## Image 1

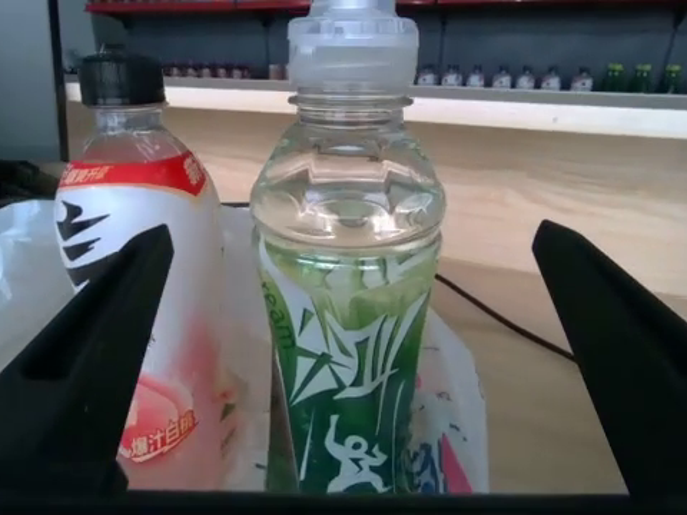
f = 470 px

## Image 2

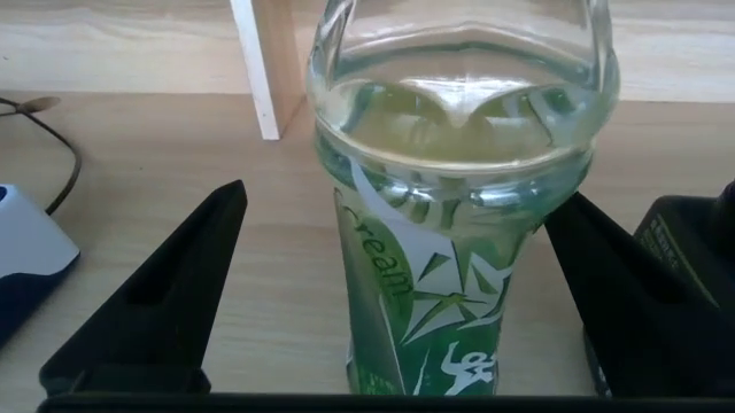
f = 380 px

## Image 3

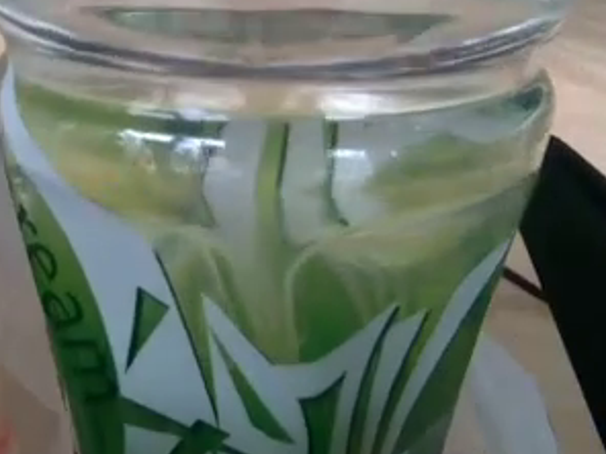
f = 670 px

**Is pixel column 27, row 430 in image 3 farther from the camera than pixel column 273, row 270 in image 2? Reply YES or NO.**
NO.

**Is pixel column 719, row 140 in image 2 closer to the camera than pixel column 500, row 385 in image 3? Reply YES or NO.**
NO.

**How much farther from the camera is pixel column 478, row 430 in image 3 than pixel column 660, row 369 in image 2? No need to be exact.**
8 centimeters.

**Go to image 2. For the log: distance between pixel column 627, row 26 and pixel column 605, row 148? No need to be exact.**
Approx. 13 centimeters.

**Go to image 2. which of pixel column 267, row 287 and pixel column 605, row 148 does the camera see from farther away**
Pixel column 605, row 148.

